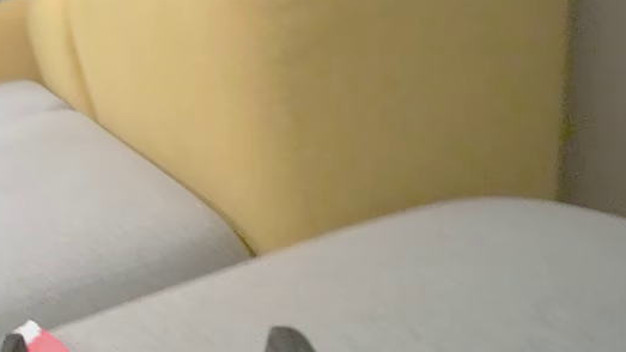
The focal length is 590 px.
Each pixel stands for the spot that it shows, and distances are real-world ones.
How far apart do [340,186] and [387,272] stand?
0.191 metres

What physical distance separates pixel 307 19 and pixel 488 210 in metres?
0.205

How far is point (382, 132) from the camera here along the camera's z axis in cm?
57.3

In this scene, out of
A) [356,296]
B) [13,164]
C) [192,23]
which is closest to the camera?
[356,296]

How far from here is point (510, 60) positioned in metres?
0.619

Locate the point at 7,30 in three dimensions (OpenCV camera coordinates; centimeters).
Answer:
(-126.0, -64.0, 242.3)

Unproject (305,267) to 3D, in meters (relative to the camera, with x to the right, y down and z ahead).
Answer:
(-0.004, 0.062, 0.419)

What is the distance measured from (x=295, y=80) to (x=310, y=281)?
0.211 m

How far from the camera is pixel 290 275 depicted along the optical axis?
409 millimetres

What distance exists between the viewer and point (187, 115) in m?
0.734

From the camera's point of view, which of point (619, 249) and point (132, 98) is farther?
point (132, 98)

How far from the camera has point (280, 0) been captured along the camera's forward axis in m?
0.527

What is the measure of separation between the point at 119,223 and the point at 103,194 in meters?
0.098

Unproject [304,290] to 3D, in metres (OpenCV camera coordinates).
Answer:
(-0.004, 0.071, 0.381)

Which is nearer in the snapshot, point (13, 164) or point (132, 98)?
point (13, 164)

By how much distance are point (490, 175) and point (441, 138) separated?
74 mm

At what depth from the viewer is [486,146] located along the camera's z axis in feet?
2.071

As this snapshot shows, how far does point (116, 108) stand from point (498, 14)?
29.80 inches

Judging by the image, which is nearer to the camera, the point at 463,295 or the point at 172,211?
the point at 463,295

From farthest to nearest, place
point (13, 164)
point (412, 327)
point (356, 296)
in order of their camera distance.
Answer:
point (13, 164)
point (356, 296)
point (412, 327)

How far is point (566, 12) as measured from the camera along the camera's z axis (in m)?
0.641

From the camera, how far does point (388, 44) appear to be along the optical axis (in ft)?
1.819

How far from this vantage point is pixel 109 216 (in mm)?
626
